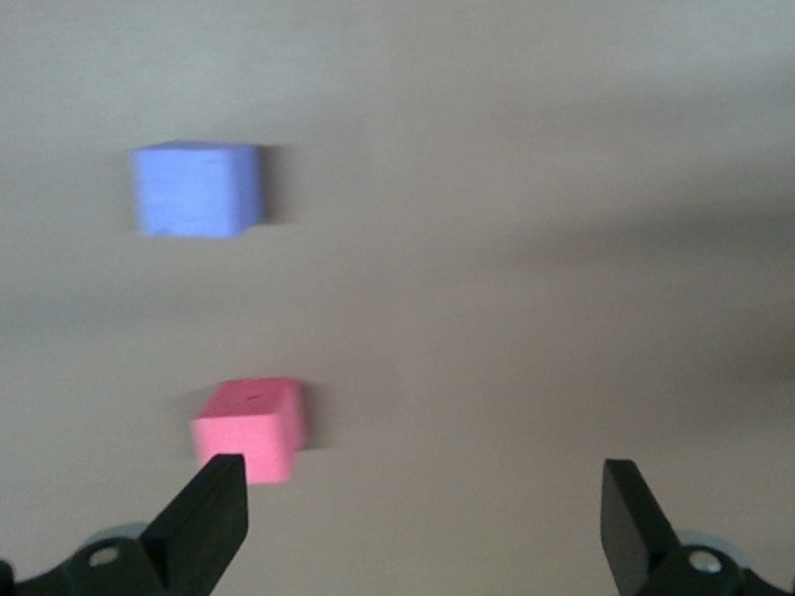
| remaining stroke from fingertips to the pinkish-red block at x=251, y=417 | 27.8cm |
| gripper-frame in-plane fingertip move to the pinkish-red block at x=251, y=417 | 14.7cm left, 7.6cm down |
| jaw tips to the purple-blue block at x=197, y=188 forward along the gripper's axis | 24.3cm |
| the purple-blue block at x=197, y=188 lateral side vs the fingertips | left |
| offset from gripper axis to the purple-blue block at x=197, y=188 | 16.6cm left, 9.2cm up |
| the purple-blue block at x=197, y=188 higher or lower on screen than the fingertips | higher |
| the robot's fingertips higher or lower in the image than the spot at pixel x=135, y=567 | higher |
